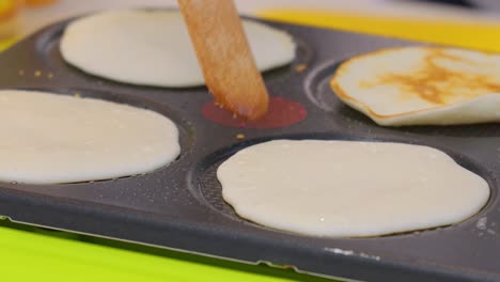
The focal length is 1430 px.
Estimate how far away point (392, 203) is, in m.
0.514
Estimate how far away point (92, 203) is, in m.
0.506
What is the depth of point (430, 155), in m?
0.554
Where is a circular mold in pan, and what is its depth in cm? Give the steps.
Location: (217, 202)
Edges: (191, 178), (495, 187)
Size in pixels = √((495 - 191)² + (187 - 178)²) = 304 px
Physical size ≈ 11.5 cm
Depth = focal length · physical size / size in pixels = 1430 · 11.5 / 304 = 54.1 cm
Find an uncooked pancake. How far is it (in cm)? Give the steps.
Location: (349, 187)
Edges: (221, 183), (488, 193)
Size in pixels = √((488 - 221)² + (193 - 183)²) = 267 px
Physical size ≈ 9.9 cm
Depth = focal length · physical size / size in pixels = 1430 · 9.9 / 267 = 53.0 cm
